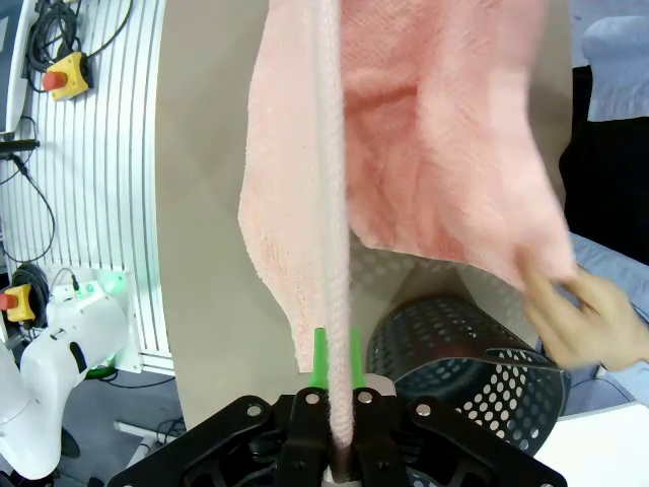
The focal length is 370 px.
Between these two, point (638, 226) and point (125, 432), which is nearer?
point (638, 226)

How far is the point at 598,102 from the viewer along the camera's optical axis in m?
0.374

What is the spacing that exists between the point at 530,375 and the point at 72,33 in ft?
3.265

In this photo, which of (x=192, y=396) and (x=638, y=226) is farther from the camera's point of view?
(x=192, y=396)

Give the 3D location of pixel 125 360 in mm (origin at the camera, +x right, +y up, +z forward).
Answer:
(-451, -245, 709)

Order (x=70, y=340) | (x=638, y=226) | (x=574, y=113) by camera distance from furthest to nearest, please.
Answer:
(x=70, y=340) → (x=574, y=113) → (x=638, y=226)

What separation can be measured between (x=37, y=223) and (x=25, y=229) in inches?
1.92

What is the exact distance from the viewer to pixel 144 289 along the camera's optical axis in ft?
2.211

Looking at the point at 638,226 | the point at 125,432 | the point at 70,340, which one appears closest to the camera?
the point at 638,226

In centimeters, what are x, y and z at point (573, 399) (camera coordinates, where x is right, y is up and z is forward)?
(131.3, -78.9, 152.6)

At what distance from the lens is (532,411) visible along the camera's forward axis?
392 mm

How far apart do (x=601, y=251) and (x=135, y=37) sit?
0.842m

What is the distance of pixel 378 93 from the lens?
0.390 meters

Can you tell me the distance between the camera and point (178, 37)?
418 mm

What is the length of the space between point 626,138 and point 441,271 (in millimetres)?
316

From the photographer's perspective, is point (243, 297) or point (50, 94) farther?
point (50, 94)

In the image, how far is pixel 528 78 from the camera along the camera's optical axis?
0.413 meters

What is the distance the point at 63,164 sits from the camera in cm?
61.1

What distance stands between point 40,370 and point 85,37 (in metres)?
0.643

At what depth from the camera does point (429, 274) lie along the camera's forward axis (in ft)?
1.622

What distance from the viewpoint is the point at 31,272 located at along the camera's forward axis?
670 millimetres

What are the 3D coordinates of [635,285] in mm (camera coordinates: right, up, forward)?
(360, -40, 317)

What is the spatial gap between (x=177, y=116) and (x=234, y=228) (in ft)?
0.579
